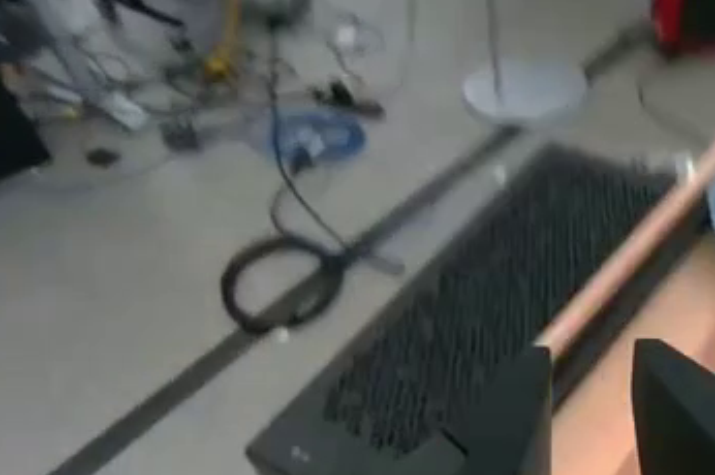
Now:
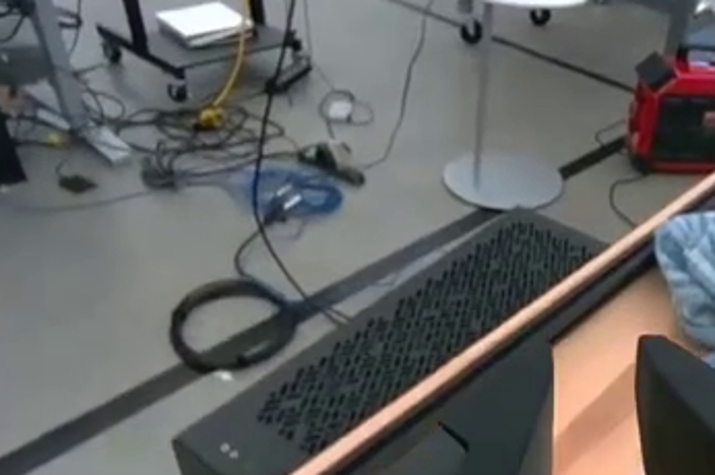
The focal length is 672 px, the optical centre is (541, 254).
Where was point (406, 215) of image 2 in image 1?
[431, 144]
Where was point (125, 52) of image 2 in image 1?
[119, 7]
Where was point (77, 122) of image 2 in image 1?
[89, 93]
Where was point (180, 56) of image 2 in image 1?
[176, 4]
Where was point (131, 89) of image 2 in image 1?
[132, 45]
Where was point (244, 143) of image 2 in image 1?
[257, 89]
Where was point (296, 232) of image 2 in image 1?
[324, 177]
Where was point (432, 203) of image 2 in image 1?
[457, 125]
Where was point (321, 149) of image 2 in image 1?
[335, 84]
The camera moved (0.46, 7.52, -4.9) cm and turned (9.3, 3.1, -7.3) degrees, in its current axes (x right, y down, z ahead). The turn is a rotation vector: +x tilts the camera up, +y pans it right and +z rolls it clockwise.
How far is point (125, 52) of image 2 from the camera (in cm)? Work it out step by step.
Same point in image 1: (119, 7)
Lens distortion: small
Without the rotation = (119, 7) rotated by (-9.3, -3.1, 7.3) degrees = (118, 66)
Parallax in y = 66 − 52 = 14 px
Pixels from centre = 66 − 254 = -188 px
Depth = (focal length × move down − pixels from centre × move ahead) ÷ parallax = (672 × 7.52 − (-188) × (-4.9)) ÷ 14 = (5053.44 − 921.2) ÷ 14 = 4132.24 ÷ 14 = 295.2 cm
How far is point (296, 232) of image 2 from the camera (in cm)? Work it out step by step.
Same point in image 1: (324, 177)
Lens distortion: small
Without the rotation = (324, 177) rotated by (-9.3, -3.1, 7.3) degrees = (290, 256)
Parallax in y = 256 − 232 = 24 px
Pixels from centre = 256 − 254 = 2 px
Depth = (focal length × move down − pixels from centre × move ahead) ÷ parallax = (672 × 7.52 − 2 × (-4.9)) ÷ 24 = (5053.44 − (-9.8)) ÷ 24 = 5063.24 ÷ 24 = 211.0 cm
